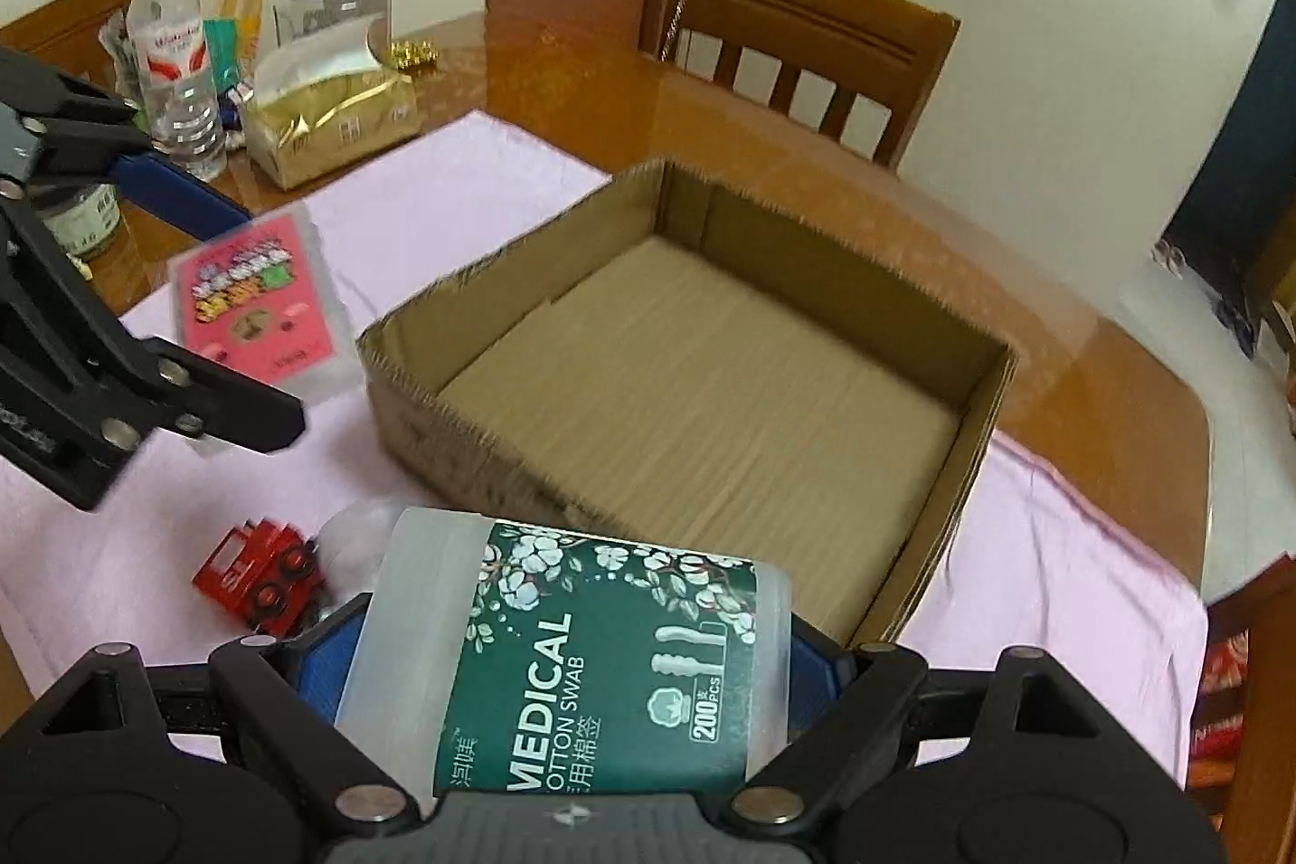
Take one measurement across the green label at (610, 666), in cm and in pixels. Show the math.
Real span ≈ 4.8 cm
Edges: (460, 656), (751, 676)
Apparent span = √((751 − 460)² + (676 − 656)²) = 292 px
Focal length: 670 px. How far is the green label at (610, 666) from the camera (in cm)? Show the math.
Depth = focal length × real span / apparent span = 670 × 4.8 / 292 = 11.0 cm
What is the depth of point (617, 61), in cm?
64.8
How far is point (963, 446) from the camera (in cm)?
30.7
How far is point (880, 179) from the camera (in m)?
0.549
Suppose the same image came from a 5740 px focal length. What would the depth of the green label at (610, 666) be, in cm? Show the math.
Depth = focal length × real span / apparent span = 5740 × 4.8 / 292 = 94.4 cm
